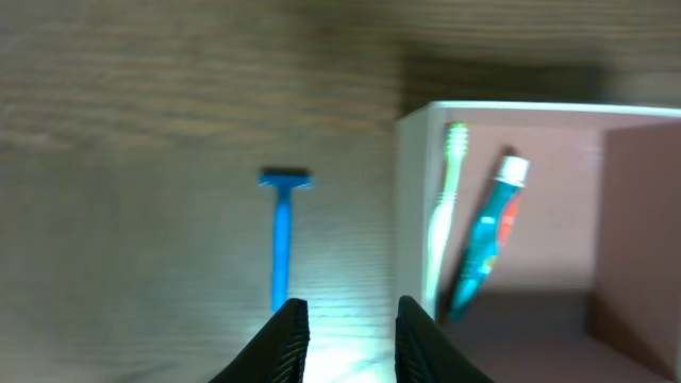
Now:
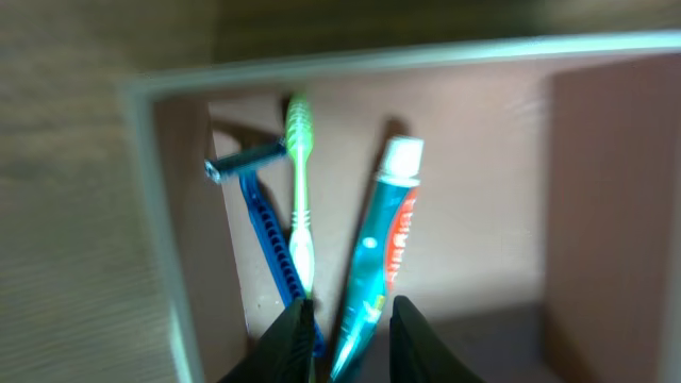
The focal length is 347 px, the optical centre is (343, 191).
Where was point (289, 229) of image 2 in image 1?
[435, 203]
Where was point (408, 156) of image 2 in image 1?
[518, 168]
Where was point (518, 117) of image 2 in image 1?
[585, 156]
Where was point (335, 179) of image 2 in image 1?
[468, 177]
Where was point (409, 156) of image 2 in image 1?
[518, 168]
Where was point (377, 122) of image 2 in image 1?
[497, 146]
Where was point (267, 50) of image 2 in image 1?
[440, 95]
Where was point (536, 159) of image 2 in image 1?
[595, 185]
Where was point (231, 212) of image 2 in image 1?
[402, 187]
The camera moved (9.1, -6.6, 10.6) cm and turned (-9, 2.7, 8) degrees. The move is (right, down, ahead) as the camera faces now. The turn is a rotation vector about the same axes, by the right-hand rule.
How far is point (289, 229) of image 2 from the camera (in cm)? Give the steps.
In image 1: (435, 203)
Lens distortion: small
Without the rotation = (435, 203) rotated by (9, -2.7, -8) degrees = (415, 137)
Parallax in x = 415 - 289 = 126 px
Pixels from centre = 415 - 343 = 72 px
Depth = (focal length * move right - pixels from centre * move ahead) / parallax = (347 * 9.1 - 72 * 10.6) / 126 = (3157.7 - 763.2) / 126 = 2394.5 / 126 = 19.0 cm
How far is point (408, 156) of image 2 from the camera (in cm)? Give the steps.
In image 1: (518, 168)
Lens distortion: small
Without the rotation = (518, 168) rotated by (9, -2.7, -8) degrees = (494, 90)
Parallax in x = 494 - 408 = 86 px
Pixels from centre = 494 - 343 = 151 px
Depth = (focal length * move right - pixels from centre * move ahead) / parallax = (347 * 9.1 - 151 * 10.6) / 86 = (3157.7 - 1600.6) / 86 = 1557.1 / 86 = 18.1 cm
